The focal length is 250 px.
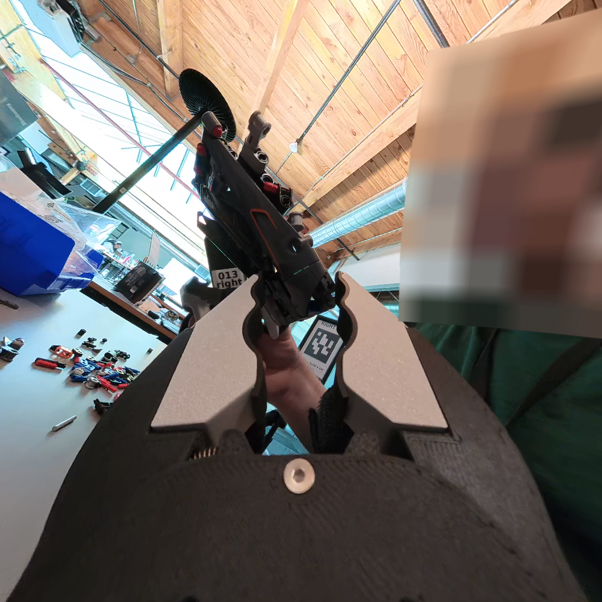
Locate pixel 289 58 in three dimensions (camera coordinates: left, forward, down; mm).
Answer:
(119, 2619, -2518)

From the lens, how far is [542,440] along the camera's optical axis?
0.20 meters

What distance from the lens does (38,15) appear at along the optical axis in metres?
2.94

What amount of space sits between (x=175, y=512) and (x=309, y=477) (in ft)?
0.08

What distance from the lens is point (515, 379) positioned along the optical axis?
253 mm

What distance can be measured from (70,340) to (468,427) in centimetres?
43.1

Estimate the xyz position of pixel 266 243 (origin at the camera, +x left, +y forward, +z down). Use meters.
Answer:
(0.018, 0.131, -0.030)

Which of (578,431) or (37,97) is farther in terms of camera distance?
(37,97)

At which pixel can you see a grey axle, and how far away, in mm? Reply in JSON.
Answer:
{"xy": [63, 423], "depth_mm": 181}

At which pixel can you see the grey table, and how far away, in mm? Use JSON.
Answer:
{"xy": [32, 456], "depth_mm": 147}

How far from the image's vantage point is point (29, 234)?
339 millimetres

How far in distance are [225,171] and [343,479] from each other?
13.4 cm

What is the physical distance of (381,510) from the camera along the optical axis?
0.04 meters

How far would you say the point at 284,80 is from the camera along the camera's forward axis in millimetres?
2848

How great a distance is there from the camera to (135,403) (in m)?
0.07

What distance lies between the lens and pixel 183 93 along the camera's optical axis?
1546mm

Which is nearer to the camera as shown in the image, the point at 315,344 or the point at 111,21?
the point at 315,344

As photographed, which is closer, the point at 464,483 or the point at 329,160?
the point at 464,483

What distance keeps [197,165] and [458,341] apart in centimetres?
35.1
